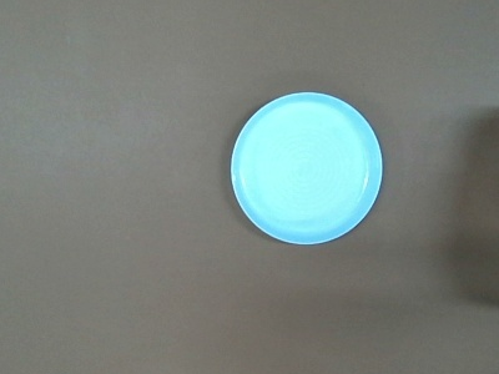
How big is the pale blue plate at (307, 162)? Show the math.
Real size ≈ 18.5 cm
Edges: (253, 221), (359, 115)
Apparent size = √((359 - 253)² + (221 - 115)²) = 150 px
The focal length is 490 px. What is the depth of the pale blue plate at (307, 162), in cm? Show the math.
Distance from the camera = focal length × real size / apparent size = 490 × 18.5 / 150 = 60.4 cm
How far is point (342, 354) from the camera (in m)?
0.636
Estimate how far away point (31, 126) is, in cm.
60.3
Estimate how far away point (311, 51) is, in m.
0.598
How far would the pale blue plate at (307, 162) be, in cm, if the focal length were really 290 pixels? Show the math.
Distance from the camera = focal length × real size / apparent size = 290 × 18.5 / 150 = 35.8 cm
